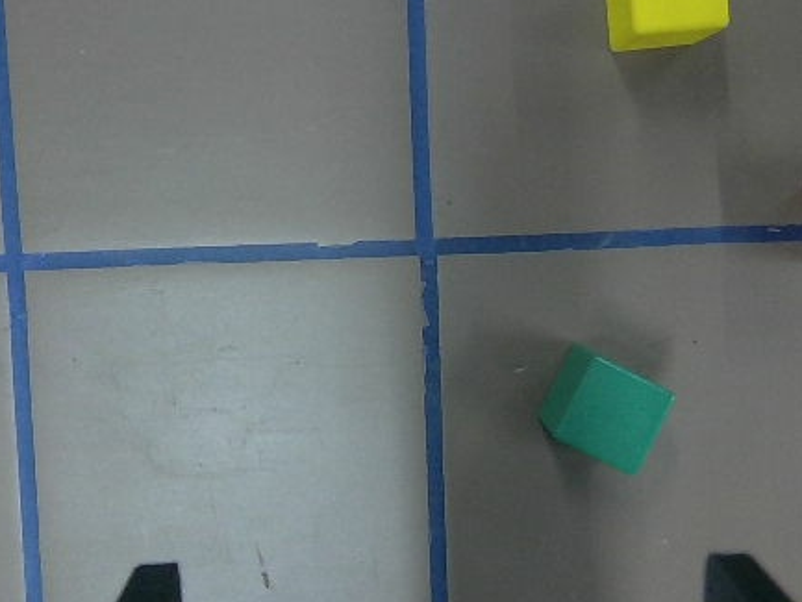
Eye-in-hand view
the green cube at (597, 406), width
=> ~61 mm
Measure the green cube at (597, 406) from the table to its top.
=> ~54 mm
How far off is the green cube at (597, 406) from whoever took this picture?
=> ~452 mm
